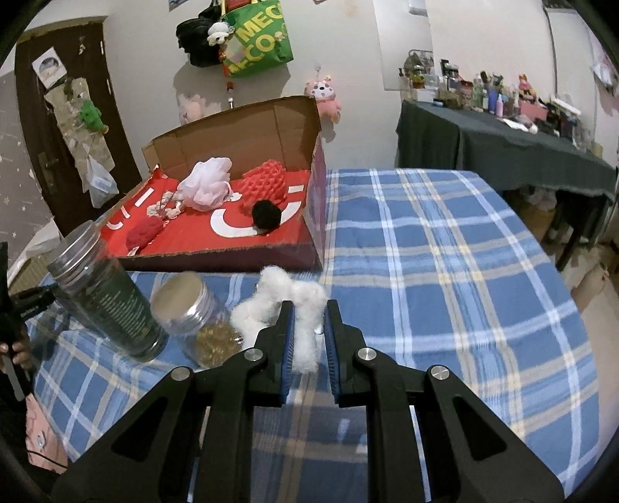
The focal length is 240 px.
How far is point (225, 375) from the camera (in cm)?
6.6
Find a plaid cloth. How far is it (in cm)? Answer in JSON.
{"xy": [441, 276], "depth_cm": 19.5}
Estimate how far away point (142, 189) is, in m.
0.383
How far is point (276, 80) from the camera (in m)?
1.036
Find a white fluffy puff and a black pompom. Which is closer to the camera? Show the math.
White fluffy puff: at (254, 313), depth ≈ 12.8 cm
Black pompom: at (265, 213), depth ≈ 27.5 cm
Comparison: 12.8 < 27.5
Closer to the camera: white fluffy puff
